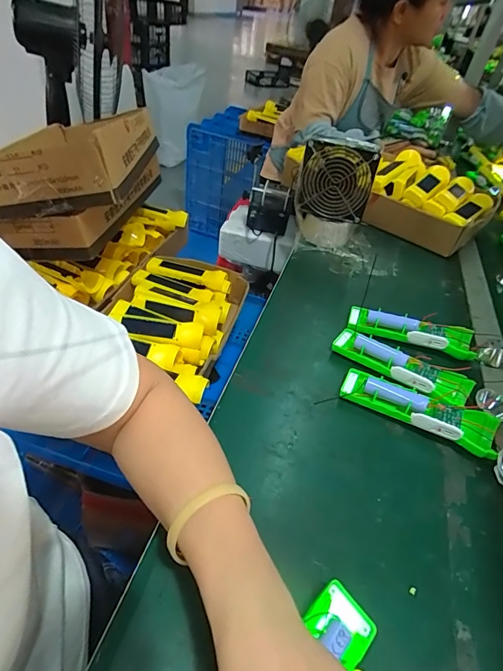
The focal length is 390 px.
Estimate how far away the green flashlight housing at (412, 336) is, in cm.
53.1
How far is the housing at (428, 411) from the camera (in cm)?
43.0
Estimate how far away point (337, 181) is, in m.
0.644
